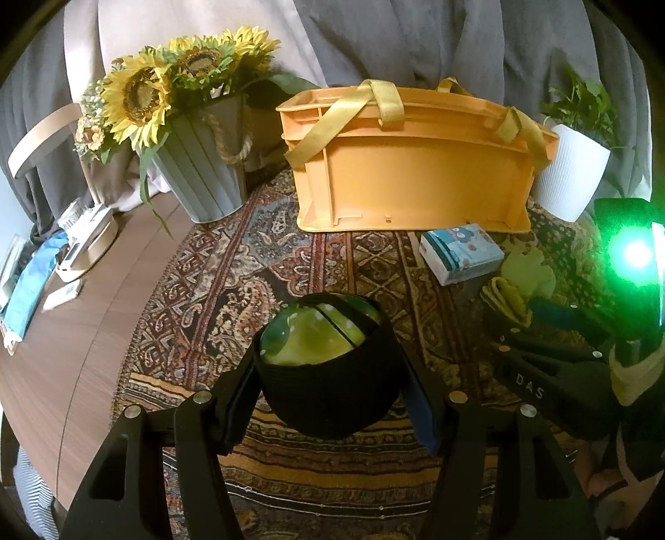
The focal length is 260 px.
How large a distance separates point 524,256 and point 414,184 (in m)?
0.13

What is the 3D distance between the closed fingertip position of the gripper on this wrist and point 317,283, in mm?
109

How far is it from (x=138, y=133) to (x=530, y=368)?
34.6 cm

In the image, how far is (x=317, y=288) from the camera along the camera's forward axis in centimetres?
23.0

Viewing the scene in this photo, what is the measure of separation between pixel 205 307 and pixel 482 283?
0.883 feet

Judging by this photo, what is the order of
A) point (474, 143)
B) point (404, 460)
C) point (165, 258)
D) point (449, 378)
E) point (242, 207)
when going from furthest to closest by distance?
point (242, 207) → point (165, 258) → point (474, 143) → point (449, 378) → point (404, 460)

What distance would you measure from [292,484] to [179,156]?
1.096 feet

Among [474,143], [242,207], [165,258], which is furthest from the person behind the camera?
[242,207]

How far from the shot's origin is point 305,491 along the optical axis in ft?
0.39

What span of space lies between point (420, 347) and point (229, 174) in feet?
0.98

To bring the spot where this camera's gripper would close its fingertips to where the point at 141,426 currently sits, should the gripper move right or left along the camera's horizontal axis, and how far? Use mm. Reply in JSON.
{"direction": "left", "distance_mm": 55}

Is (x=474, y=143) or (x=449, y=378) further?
(x=474, y=143)

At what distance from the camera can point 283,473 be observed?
0.13 metres

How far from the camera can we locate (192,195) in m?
0.29

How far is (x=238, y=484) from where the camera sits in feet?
0.40

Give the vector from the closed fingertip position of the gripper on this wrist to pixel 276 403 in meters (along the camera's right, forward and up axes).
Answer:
(-0.019, -0.047, -0.009)

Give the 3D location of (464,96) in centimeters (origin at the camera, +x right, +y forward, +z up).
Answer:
(20.5, 27.0, 28.1)

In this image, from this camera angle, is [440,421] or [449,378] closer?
[440,421]

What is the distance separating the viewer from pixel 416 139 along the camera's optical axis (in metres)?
0.19

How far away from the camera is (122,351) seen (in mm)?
195

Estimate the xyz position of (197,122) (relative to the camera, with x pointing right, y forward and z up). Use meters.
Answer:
(-0.144, 0.211, 0.174)

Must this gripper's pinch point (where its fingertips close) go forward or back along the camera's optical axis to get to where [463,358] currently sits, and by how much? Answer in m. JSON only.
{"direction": "forward", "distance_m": 0.039}

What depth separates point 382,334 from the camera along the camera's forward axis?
0.09 metres

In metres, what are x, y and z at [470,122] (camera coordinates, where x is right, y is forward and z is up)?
(0.125, 0.167, 0.141)

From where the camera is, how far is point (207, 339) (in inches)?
7.93

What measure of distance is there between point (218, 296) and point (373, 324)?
0.634ft

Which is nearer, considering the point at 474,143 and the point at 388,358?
the point at 388,358
